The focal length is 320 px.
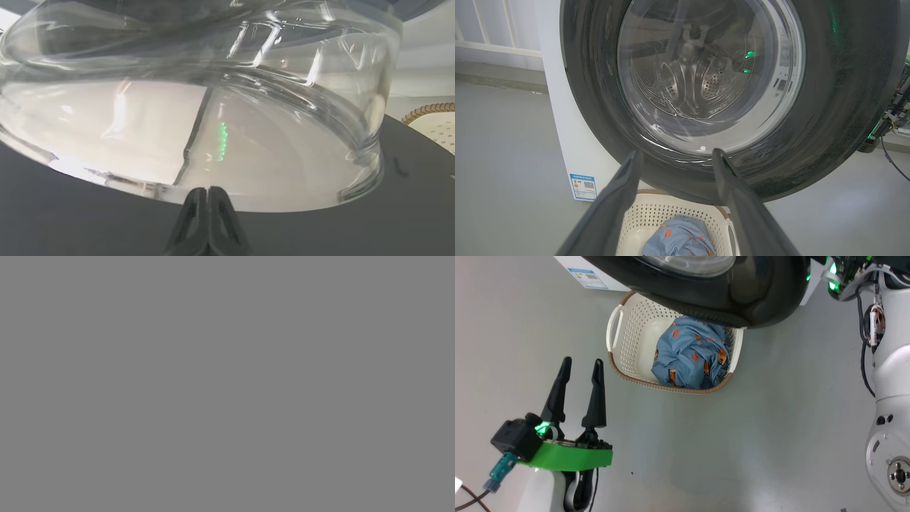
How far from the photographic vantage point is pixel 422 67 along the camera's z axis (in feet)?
1.284

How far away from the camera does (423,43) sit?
1.102ft

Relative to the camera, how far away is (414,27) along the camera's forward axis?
0.305 meters

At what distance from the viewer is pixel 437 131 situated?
46.1 cm

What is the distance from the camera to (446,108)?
435 mm
